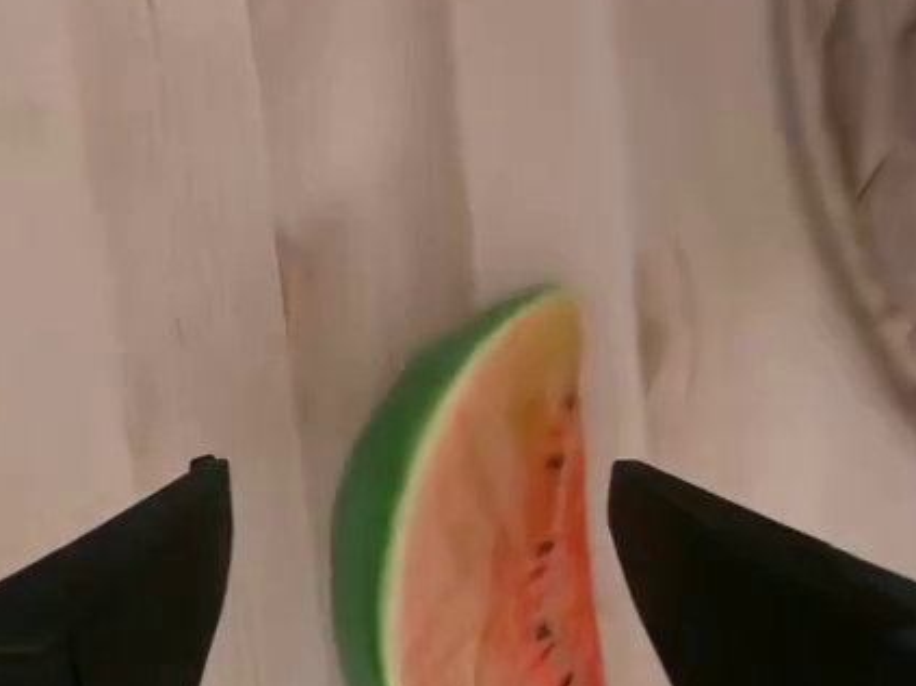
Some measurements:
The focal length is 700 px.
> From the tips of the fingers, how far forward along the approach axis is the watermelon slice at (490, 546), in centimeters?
3.5 centimeters
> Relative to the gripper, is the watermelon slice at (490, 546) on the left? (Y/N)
N
